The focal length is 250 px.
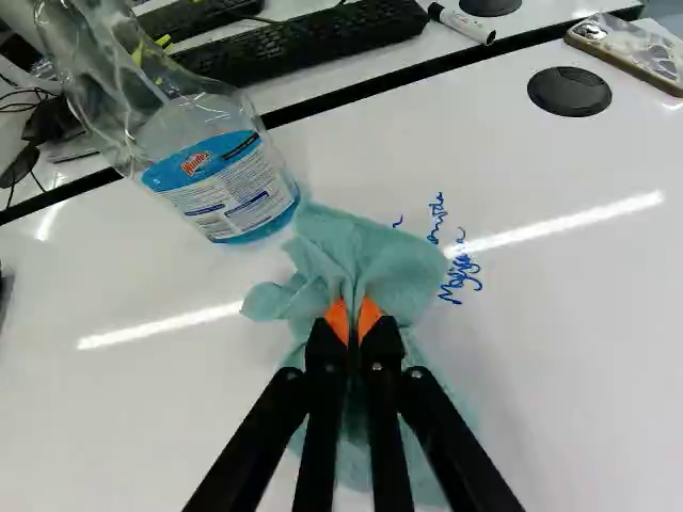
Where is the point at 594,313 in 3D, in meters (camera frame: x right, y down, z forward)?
(0.197, 0.039, 0.203)

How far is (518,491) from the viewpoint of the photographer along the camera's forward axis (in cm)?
16.8

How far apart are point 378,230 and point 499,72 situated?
0.316 m

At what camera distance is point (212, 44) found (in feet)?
1.314

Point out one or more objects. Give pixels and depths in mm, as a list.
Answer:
- spray bottle (229, 181): 209 mm
- green towel (368, 248): 174 mm
- white tabletop (555, 331): 203 mm
- blue handwriting (461, 275): 232 mm

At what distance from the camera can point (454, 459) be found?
8.9cm

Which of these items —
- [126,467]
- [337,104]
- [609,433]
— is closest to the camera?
[609,433]

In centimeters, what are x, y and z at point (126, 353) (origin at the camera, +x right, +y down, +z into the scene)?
(-22.9, 9.0, 25.5)

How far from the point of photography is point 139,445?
0.218m

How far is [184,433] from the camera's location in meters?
0.217

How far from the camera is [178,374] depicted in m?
0.238

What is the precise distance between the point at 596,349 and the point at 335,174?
291 mm

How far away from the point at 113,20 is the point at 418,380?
9.55 inches

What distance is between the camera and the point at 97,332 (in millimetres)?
270

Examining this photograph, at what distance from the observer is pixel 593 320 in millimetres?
201

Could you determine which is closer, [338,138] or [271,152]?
[271,152]

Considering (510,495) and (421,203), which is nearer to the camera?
(510,495)

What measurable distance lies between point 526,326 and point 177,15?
808 millimetres
